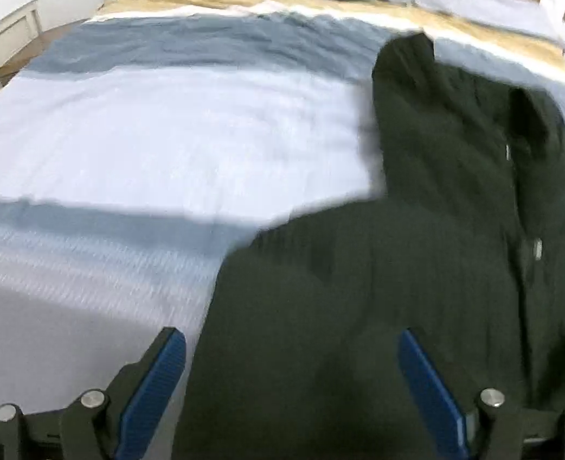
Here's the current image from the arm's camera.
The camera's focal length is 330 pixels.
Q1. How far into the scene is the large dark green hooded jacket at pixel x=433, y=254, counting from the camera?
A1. ~233mm

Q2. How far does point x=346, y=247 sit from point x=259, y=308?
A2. ~77mm

